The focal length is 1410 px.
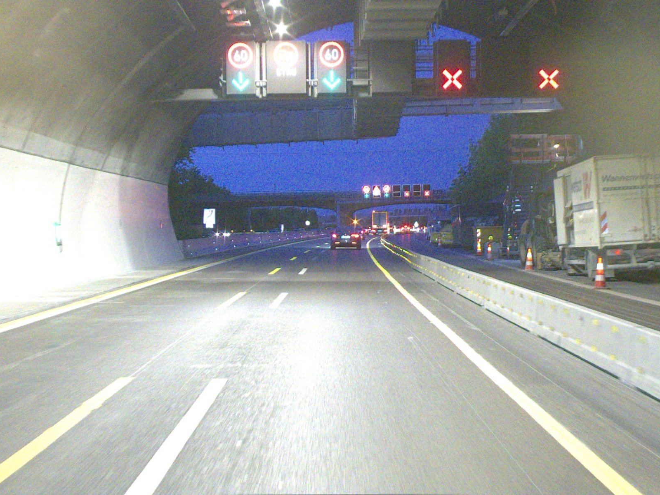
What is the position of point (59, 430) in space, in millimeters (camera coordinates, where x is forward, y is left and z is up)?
(10357, 1979, -1329)

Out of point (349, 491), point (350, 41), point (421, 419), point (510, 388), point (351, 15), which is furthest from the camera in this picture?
point (351, 15)

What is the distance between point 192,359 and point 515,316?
7741 mm

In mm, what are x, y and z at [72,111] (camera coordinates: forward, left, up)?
(31034, 5643, 2969)

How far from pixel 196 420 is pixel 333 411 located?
129 centimetres

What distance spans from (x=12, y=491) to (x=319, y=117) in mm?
51371

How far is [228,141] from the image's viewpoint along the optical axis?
60.5m

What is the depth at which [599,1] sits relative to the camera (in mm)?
34823

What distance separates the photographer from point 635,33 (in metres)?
35.4

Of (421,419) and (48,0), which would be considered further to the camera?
(48,0)

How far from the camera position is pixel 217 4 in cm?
3410

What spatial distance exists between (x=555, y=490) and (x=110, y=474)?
267 cm

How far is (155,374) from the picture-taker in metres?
14.4

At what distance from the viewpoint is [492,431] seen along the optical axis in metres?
10.6

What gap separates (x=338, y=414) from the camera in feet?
37.6

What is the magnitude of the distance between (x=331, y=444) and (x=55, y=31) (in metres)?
17.3

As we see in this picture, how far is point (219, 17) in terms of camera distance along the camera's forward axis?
35645mm

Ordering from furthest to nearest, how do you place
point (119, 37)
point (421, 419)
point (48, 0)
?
point (119, 37)
point (48, 0)
point (421, 419)

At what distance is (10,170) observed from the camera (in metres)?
28.0

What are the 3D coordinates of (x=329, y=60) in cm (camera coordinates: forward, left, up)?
(3979, 1, 523)

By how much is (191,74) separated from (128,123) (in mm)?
3373

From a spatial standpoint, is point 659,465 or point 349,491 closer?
point 349,491

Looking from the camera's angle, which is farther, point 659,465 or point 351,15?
point 351,15
